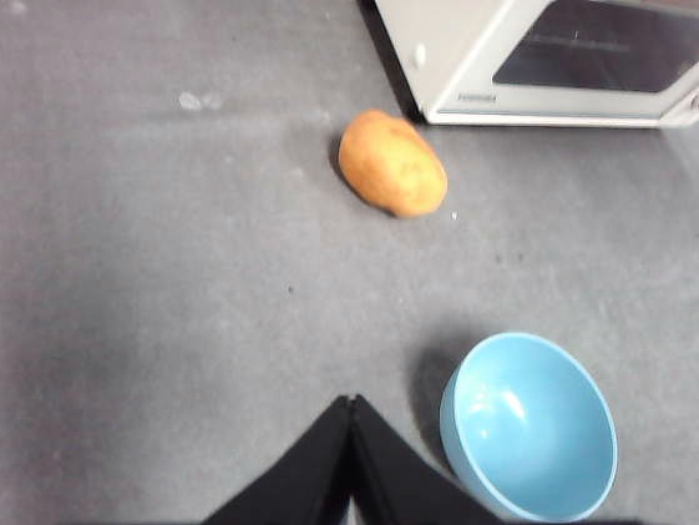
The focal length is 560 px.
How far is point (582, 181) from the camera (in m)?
0.574
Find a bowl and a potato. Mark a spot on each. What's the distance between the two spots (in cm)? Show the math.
Bowl: pixel (527, 427), depth ≈ 40.8 cm
Potato: pixel (391, 167), depth ≈ 42.1 cm
Difference across the image ≈ 21.3 cm
Depth difference = 42.1 - 40.8 = 1.3 cm
Straight-line distance = sqrt(difference across the image^2 + depth difference^2) = sqrt(21.3^2 + 1.3^2) = 21.3 cm
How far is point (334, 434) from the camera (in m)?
0.108
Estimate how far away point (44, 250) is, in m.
0.352
